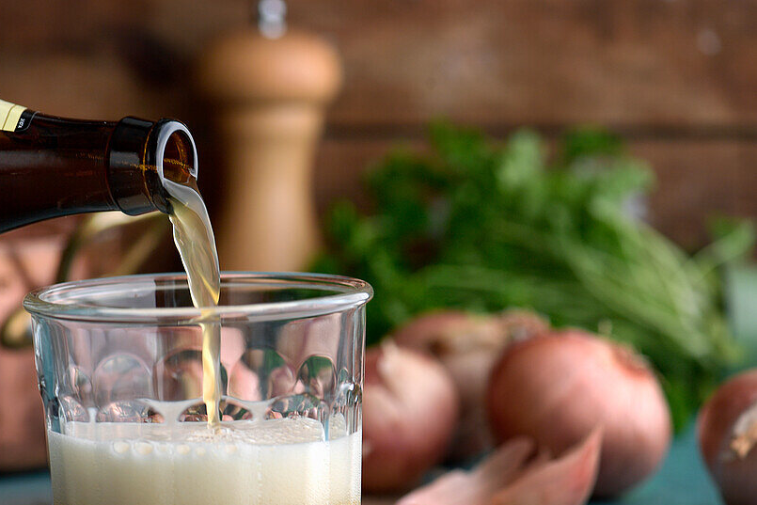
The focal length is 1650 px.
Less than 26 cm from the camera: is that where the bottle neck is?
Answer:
no
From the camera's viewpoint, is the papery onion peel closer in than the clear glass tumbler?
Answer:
no
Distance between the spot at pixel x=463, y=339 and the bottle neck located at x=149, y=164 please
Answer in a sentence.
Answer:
distance from the spot at pixel x=463, y=339 to the bottle neck located at x=149, y=164 is roughly 22.3 cm
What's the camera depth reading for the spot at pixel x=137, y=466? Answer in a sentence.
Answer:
The spot at pixel x=137, y=466 appears at a camera distance of 38.8 cm.
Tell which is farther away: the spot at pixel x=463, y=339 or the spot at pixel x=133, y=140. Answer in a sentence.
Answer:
Between the spot at pixel x=463, y=339 and the spot at pixel x=133, y=140, the greater distance from the camera belongs to the spot at pixel x=463, y=339.
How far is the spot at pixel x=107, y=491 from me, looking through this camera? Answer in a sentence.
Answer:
The estimated depth of the spot at pixel x=107, y=491 from the camera is 39.2 cm.
